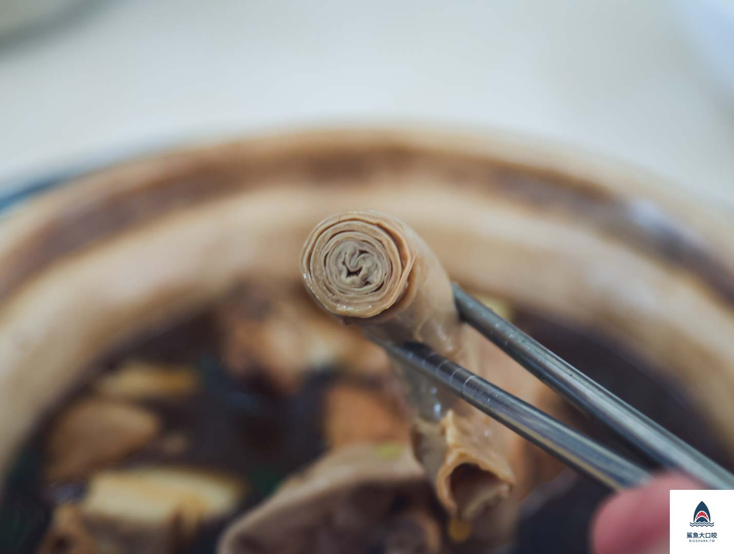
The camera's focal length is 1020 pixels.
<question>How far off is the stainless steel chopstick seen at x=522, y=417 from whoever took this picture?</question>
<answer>About 0.217 m from the camera.</answer>
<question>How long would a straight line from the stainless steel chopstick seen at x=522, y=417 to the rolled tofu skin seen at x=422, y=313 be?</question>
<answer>It comes to 0.035 m.</answer>
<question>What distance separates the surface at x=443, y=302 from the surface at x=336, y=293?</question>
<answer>About 0.032 m.</answer>
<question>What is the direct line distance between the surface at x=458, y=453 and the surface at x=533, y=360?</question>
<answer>I'd say 0.035 m.</answer>
